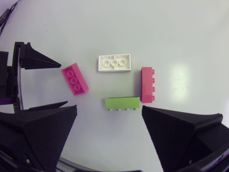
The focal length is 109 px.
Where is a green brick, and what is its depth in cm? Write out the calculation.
Position in the image: (122, 102)
Endpoints: (104, 104), (140, 103)
Size in the image = sqrt((140 - 104)^2 + (104 - 103)^2) = 36 px
Actual size ≈ 6.3 cm
Distance from the camera = focal length * actual size / size in the image = 109 * 6.3 / 36 = 19.1 cm
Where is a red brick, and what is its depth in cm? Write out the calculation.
Position in the image: (147, 84)
Endpoints: (148, 67), (148, 103)
Size in the image = 103 - 67 = 36 px
Actual size ≈ 6.3 cm
Distance from the camera = focal length * actual size / size in the image = 109 * 6.3 / 36 = 19.1 cm
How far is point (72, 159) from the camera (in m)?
0.24
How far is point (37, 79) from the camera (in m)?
0.28
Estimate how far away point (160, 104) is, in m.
0.20
